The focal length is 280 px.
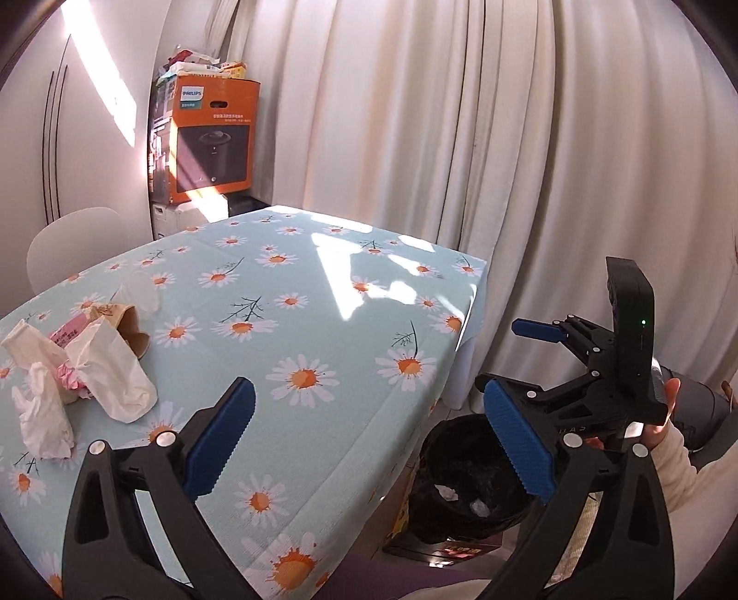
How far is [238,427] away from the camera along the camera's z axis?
0.090 meters

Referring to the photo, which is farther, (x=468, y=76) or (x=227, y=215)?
(x=227, y=215)

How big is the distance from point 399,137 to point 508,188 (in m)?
0.383

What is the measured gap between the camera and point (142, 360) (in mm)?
209

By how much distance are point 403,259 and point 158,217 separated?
1148mm

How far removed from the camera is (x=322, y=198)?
107.0cm

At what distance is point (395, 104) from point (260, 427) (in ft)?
3.090

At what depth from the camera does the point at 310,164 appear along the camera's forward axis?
1.026 meters

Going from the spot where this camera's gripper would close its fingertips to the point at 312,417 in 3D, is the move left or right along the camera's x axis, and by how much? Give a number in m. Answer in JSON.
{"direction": "left", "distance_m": 0.042}

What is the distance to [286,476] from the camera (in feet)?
0.503

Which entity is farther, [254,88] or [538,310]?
[254,88]

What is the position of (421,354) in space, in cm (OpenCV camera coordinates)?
(5.4, 5.5, 28.1)

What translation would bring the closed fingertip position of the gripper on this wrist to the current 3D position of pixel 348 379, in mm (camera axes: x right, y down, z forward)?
(-17, 34, 109)

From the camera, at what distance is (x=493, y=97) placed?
24.89 inches

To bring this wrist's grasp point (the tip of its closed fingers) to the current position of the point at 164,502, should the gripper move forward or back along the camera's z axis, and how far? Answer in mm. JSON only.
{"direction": "back", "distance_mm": 91}

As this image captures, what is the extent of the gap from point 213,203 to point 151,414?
1101 millimetres

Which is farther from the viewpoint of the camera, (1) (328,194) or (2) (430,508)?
(1) (328,194)

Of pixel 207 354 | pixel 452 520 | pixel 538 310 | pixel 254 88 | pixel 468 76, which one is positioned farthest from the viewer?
pixel 254 88

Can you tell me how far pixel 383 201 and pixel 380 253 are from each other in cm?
47.4

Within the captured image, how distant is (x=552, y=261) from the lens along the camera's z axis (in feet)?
2.449

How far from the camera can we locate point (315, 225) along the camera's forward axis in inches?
24.53

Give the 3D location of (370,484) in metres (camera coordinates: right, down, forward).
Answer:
(0.002, 0.120, 0.157)

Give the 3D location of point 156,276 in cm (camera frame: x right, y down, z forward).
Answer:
(-32.6, -3.6, 34.8)

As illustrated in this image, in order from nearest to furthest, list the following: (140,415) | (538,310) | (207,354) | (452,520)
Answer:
(140,415) < (207,354) < (452,520) < (538,310)

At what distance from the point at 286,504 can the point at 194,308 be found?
10.00 inches

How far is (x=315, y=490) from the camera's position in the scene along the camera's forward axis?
0.148 metres

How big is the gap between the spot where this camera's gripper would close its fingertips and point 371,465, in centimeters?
8.6
